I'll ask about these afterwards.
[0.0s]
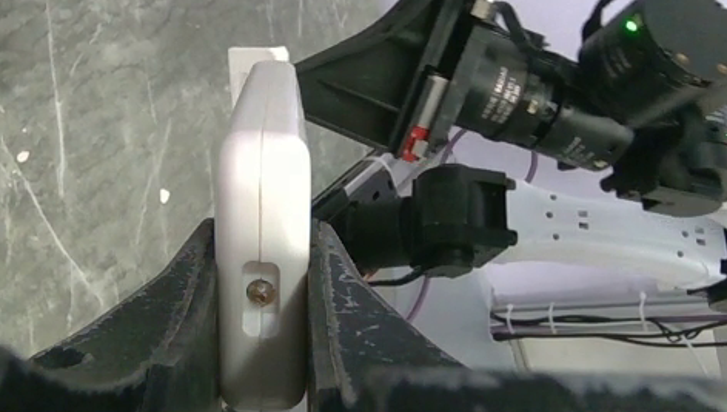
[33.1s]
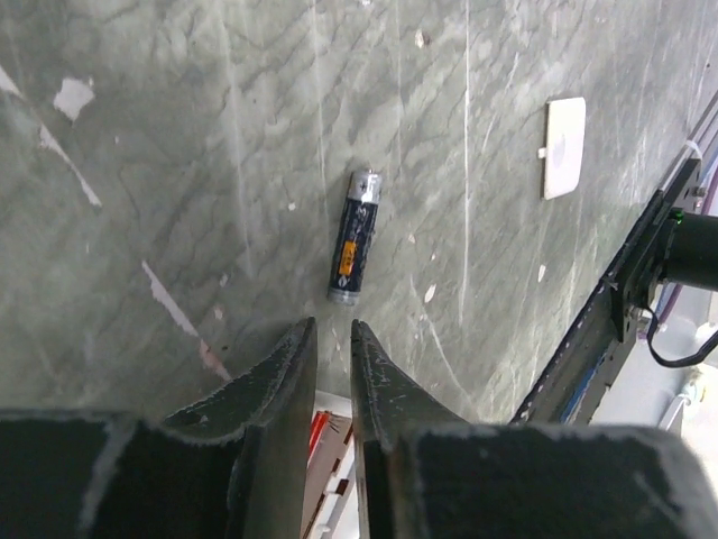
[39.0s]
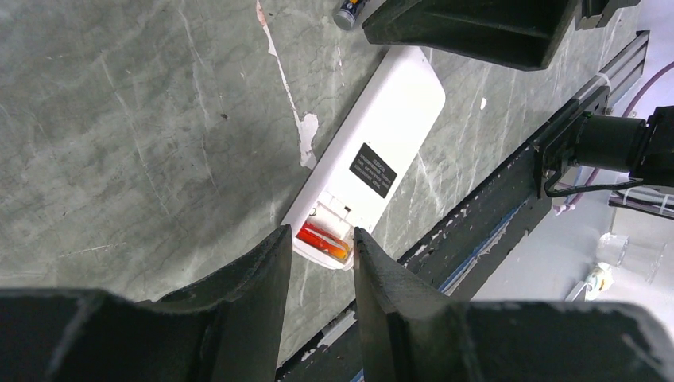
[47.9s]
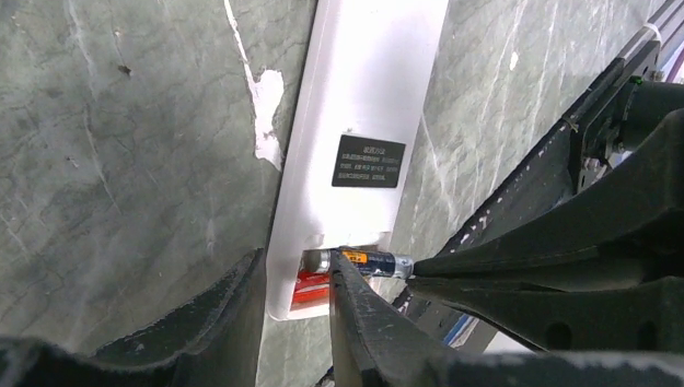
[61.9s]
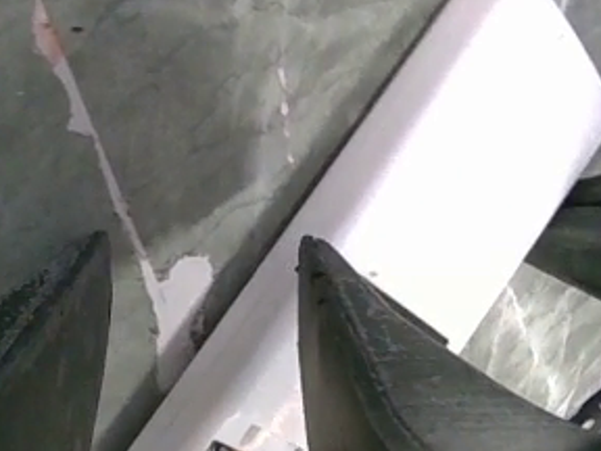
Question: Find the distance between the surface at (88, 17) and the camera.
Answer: roughly 13.3 cm

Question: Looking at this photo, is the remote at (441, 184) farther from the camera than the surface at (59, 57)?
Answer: yes

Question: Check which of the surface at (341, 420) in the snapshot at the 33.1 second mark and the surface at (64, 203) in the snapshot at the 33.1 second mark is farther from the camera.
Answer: the surface at (341, 420) in the snapshot at the 33.1 second mark

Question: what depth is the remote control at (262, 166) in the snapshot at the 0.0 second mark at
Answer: roughly 10.9 cm

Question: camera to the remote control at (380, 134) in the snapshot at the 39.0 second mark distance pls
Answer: roughly 19.0 cm

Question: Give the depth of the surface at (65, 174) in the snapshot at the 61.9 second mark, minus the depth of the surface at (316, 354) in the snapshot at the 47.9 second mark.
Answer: -6.0 cm

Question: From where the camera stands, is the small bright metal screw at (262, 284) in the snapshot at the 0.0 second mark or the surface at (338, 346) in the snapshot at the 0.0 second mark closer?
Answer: the surface at (338, 346) in the snapshot at the 0.0 second mark

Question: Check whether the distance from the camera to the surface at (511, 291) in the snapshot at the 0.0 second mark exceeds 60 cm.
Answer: yes

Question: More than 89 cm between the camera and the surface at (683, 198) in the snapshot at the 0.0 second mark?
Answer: no

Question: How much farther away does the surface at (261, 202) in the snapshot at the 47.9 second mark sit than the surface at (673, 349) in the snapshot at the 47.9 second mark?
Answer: roughly 7.8 cm

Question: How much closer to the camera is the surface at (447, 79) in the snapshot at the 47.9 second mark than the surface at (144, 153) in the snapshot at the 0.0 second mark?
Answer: 21.0 cm

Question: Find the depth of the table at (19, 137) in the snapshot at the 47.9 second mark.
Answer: roughly 9.9 cm

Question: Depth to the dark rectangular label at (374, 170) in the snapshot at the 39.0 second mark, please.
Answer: roughly 19.4 cm

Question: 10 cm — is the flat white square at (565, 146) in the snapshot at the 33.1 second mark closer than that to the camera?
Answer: no

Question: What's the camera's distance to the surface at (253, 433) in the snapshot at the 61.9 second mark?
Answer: roughly 16.8 cm

